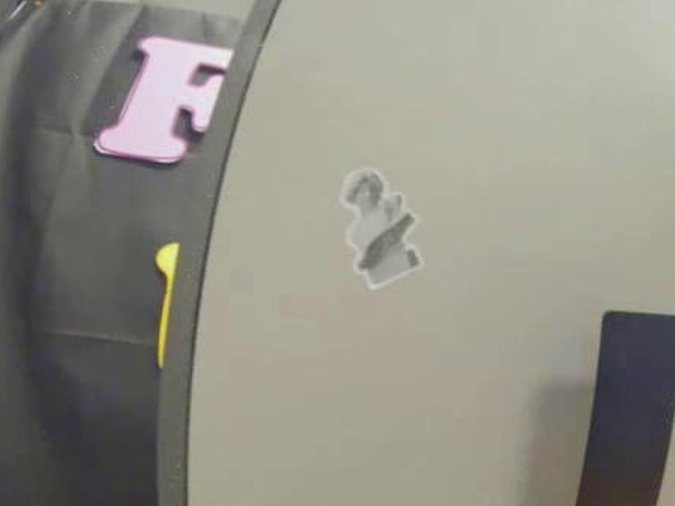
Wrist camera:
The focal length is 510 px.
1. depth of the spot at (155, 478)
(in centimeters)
around 76.2cm
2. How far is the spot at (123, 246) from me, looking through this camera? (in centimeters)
around 87.1cm
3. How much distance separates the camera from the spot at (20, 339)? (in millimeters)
around 739mm
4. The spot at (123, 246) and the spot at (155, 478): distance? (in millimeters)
around 483mm
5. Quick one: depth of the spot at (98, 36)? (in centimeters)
around 101.0cm
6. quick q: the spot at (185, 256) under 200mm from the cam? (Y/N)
N
